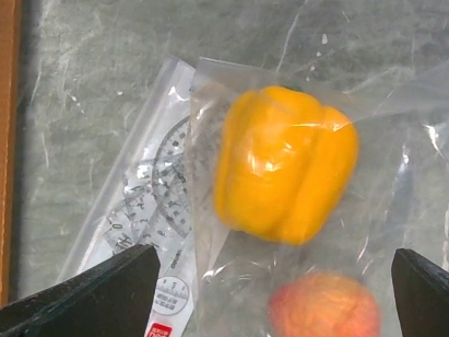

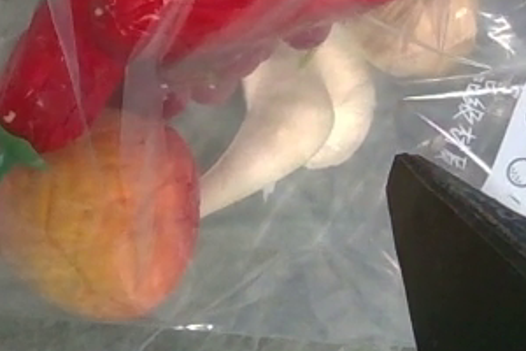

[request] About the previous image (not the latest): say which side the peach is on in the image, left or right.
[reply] Right
